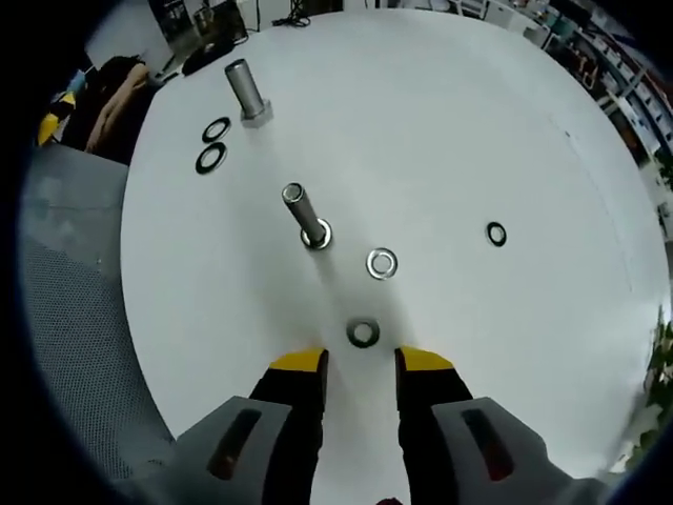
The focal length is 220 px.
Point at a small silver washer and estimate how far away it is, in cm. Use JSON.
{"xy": [380, 253], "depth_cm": 13.8}
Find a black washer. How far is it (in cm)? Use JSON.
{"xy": [202, 168], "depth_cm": 16.0}
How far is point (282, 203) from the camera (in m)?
0.148
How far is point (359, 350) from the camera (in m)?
0.124
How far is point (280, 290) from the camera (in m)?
0.134
